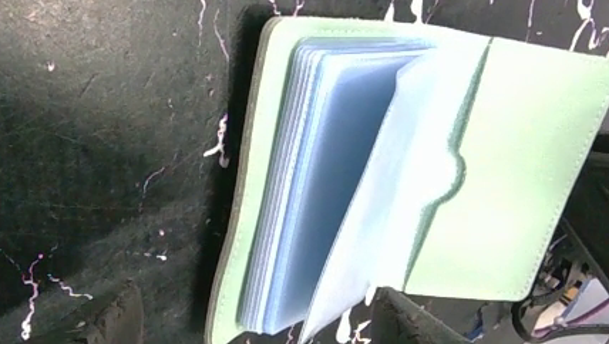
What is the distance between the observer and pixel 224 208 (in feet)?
0.60

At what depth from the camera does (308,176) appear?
18.2cm

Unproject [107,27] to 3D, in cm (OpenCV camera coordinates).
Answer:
(-4.2, -3.1, 13.2)

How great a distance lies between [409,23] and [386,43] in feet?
0.06

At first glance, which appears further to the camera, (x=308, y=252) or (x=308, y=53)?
(x=308, y=252)

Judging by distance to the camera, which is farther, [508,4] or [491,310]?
[491,310]

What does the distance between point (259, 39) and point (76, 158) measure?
0.06 metres

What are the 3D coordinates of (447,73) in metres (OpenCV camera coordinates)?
(0.048, -0.033, 0.213)

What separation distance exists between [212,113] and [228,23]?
23mm

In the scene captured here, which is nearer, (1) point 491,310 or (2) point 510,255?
(2) point 510,255

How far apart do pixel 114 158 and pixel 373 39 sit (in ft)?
0.29

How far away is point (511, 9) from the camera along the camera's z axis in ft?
0.82

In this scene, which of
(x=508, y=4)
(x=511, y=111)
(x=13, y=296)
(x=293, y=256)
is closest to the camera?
(x=13, y=296)

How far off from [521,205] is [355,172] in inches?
3.26

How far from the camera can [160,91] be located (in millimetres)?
148

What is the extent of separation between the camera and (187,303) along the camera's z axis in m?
0.19

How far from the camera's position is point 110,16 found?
131 mm

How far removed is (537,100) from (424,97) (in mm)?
45

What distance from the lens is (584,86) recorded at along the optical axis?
0.728ft

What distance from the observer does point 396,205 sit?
8.87 inches

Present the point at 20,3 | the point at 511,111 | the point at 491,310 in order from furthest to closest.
the point at 491,310 → the point at 511,111 → the point at 20,3

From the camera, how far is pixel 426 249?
24.2cm

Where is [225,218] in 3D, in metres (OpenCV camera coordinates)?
(-0.024, 0.014, 0.183)
